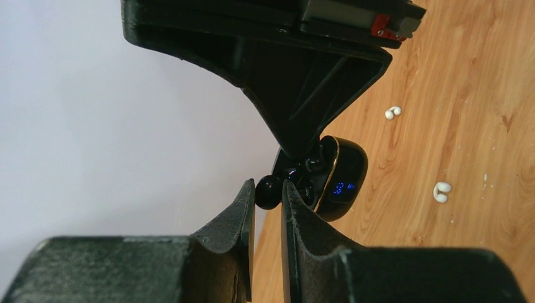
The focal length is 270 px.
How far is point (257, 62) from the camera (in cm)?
10.4
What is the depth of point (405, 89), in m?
0.486
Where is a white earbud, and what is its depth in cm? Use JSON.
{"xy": [443, 187], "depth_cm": 37.1}
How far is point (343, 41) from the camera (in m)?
0.099
